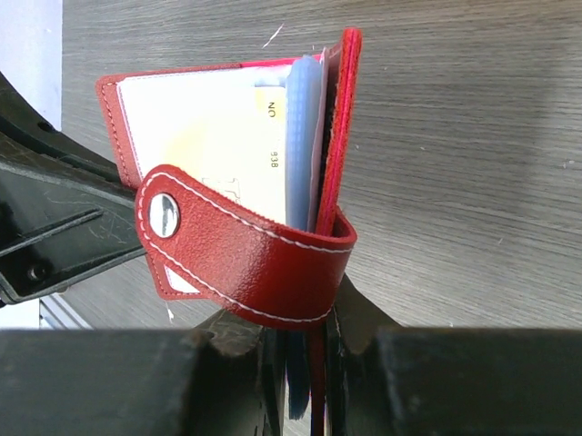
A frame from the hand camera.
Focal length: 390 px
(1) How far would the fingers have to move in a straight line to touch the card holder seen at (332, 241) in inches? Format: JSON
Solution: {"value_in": 2.9}
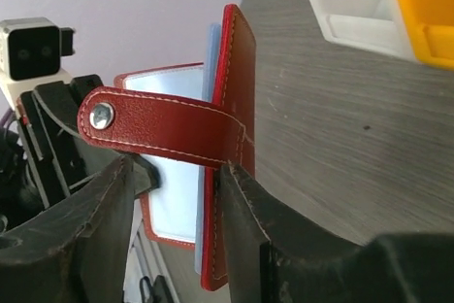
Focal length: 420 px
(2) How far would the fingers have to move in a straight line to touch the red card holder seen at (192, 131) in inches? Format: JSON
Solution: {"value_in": 0.7}
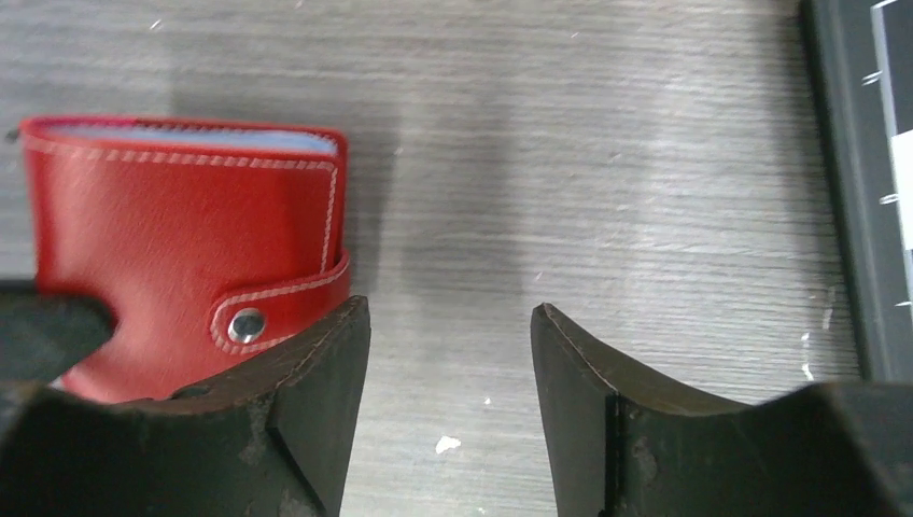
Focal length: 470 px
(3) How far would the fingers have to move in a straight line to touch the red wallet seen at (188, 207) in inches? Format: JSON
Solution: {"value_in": 3.1}
